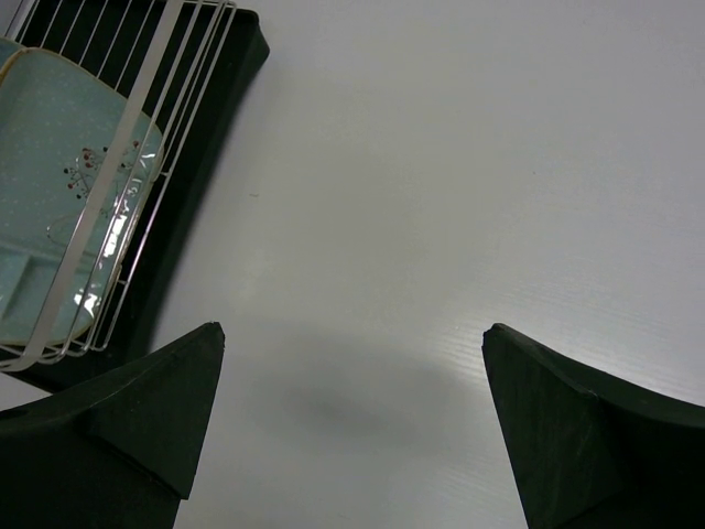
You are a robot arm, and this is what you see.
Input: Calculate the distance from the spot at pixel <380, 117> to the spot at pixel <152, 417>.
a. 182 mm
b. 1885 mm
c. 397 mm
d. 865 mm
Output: c.
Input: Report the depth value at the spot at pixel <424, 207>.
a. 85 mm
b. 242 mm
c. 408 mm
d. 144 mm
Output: c.
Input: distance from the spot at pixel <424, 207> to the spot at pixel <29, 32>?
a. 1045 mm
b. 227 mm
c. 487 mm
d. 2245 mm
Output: c.
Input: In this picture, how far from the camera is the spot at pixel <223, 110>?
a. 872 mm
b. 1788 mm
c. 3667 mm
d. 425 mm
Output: d.
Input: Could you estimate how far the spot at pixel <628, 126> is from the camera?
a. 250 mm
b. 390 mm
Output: b.
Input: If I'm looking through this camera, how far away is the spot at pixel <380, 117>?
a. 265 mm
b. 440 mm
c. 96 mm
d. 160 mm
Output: b.
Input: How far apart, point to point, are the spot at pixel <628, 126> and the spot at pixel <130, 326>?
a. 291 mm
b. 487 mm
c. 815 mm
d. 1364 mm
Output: b.
